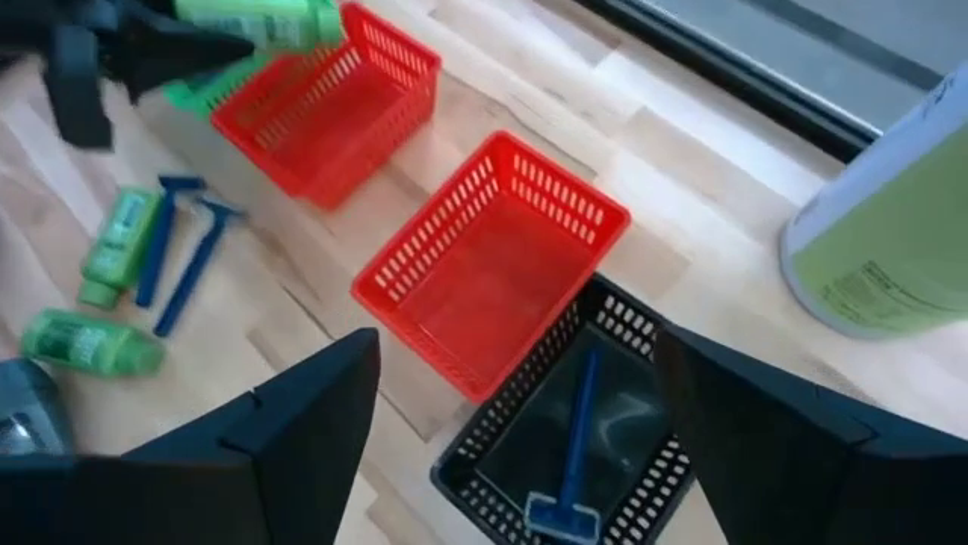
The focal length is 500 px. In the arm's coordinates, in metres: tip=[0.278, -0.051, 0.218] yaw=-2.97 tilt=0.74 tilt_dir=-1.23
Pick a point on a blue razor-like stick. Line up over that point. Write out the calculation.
Blue razor-like stick: at (572, 453)
Spot straight below the gripper: (552, 425)
Offset right in the picture ≈ 0.011 m
Offset up in the picture ≈ -0.017 m
Picture right, in the arm's axes = (cos(yaw), sin(yaw)) = (cos(-2.97), sin(-2.97)) = (-0.985, -0.171)
Picture up, in the arm's axes = (-sin(yaw), cos(yaw)) = (0.171, -0.985)
Move = offset right × picture right + offset up × picture up = 0.011 × (-0.985, -0.171) + (-0.017) × (0.171, -0.985) = (-0.014, 0.015) m
Target = tip + move = (0.278, -0.051) + (-0.014, 0.015) = (0.264, -0.036) m
Distance to move = √((-0.014)² + 0.015²) = 0.021 m
Lined up before the move (within 0.02 m)? 0.021 ≥ 0.02, so no
